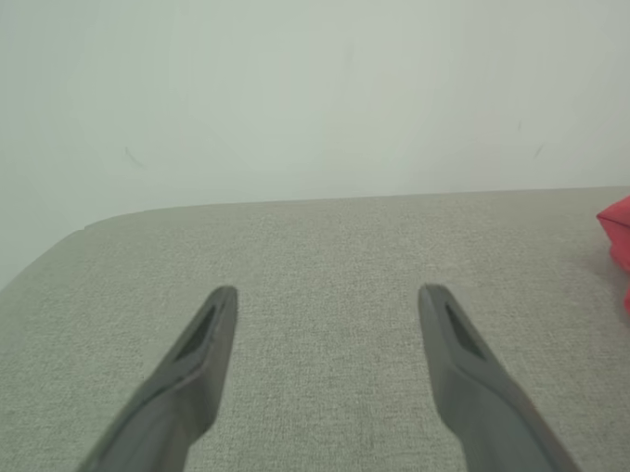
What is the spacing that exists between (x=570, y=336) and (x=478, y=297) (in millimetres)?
62

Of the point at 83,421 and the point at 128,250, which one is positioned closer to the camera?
the point at 83,421

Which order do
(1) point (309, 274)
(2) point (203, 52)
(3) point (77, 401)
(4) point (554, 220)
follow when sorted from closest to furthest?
(3) point (77, 401) < (1) point (309, 274) < (4) point (554, 220) < (2) point (203, 52)

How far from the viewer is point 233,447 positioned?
0.225 m

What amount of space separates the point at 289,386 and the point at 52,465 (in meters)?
0.131

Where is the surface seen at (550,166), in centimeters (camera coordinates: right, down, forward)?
(34.6, -10.2, 67.3)

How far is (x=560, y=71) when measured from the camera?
24.55 inches

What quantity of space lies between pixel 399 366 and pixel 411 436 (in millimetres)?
46

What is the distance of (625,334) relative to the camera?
268 mm

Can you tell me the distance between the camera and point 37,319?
348mm

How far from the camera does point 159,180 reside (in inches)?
27.40

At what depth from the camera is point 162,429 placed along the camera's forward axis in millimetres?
71

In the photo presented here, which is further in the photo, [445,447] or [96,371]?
[96,371]

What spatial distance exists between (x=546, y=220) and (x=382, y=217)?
0.148m

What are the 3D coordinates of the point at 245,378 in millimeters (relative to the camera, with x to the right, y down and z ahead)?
(-42, 85, 264)

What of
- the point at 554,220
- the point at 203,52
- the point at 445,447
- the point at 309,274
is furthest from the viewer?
the point at 203,52

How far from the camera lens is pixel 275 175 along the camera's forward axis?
689mm

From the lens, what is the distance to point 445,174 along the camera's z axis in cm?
68.2

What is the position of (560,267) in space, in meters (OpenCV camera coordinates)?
(0.185, 0.024, 0.336)

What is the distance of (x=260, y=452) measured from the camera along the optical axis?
22.2cm

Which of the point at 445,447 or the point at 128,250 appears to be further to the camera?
the point at 128,250

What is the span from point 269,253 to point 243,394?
16.0cm

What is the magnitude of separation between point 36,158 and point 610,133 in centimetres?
83.9
